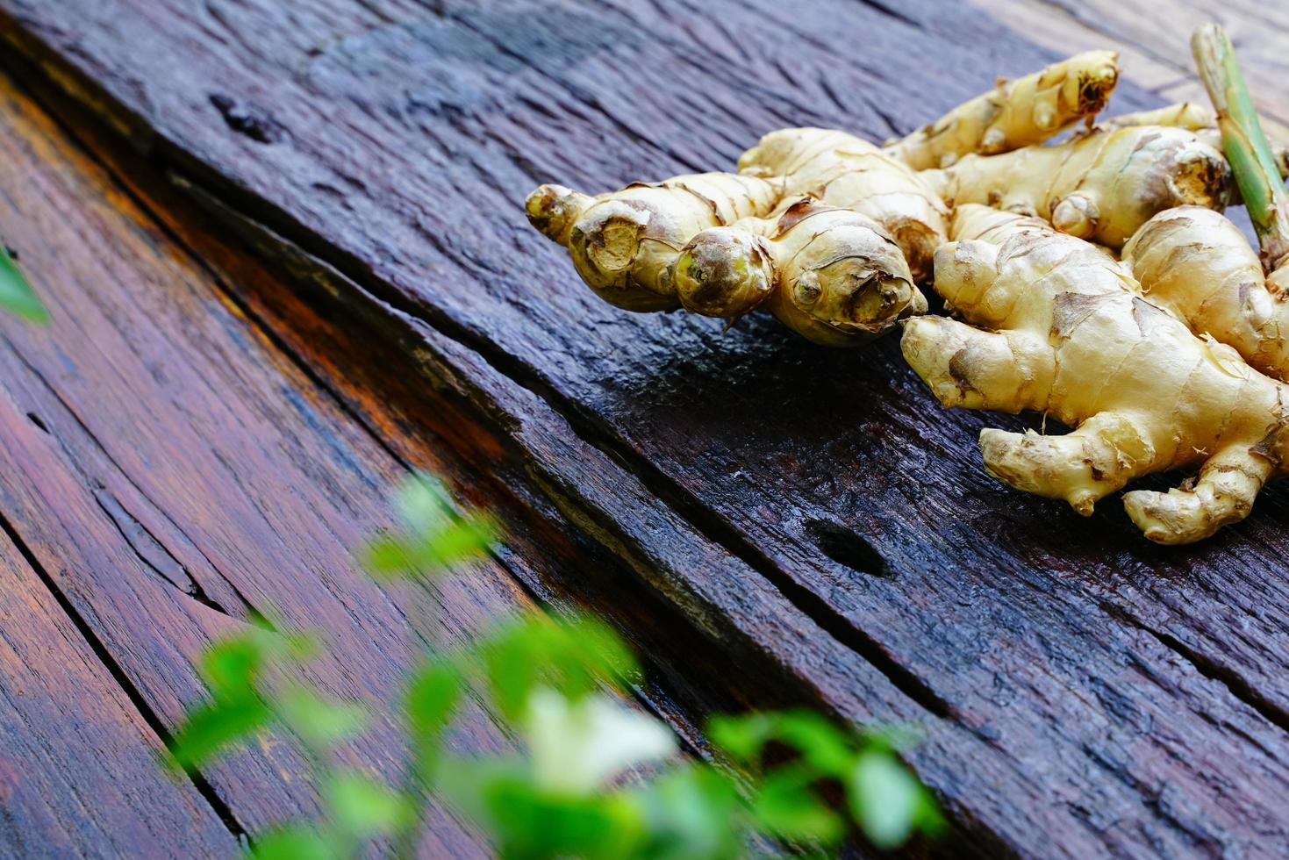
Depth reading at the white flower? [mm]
Roughly 236 mm
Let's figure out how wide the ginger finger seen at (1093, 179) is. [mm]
Roughly 30 mm
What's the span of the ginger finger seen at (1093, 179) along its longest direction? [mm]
Roughly 78 mm
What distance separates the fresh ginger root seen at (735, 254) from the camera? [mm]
Roughly 405 mm
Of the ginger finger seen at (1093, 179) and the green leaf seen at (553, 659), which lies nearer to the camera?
The green leaf
